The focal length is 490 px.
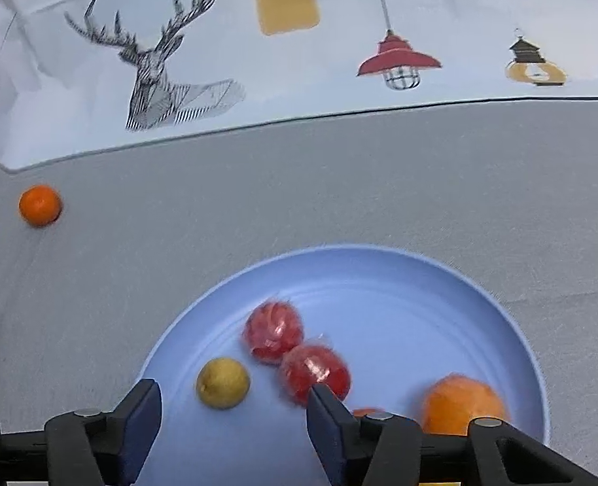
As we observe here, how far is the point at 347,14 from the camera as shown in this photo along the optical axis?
17.97 inches

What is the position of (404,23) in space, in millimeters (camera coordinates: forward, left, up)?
(450, -110, 220)

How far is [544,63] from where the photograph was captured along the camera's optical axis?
0.42 meters

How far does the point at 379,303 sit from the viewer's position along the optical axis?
26.2 centimetres

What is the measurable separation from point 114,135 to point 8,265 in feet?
0.57

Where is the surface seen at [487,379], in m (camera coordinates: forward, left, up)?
(0.222, -0.094, -0.065)

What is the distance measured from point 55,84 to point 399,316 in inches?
19.28

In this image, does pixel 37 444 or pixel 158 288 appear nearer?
pixel 37 444

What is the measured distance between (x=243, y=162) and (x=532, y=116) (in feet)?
0.82

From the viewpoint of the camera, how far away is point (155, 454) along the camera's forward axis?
0.717 ft

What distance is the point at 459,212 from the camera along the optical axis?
313mm

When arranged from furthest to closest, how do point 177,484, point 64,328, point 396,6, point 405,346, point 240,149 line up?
point 396,6 → point 240,149 → point 64,328 → point 405,346 → point 177,484

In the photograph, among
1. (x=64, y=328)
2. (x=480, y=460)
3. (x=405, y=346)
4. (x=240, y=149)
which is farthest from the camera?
(x=240, y=149)

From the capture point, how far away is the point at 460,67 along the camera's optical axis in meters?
0.43

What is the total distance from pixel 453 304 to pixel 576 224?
122 millimetres

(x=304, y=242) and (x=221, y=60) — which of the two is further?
(x=221, y=60)

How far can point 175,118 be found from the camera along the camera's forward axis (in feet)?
1.49

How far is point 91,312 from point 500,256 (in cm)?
26.5

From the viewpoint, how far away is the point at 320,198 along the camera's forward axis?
34.4cm

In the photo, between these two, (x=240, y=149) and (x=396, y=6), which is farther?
(x=396, y=6)

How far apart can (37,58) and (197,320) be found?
448mm

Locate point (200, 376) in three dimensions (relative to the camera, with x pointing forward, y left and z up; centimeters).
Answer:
(23.5, 4.9, -6.7)

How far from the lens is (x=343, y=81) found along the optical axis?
0.44 metres
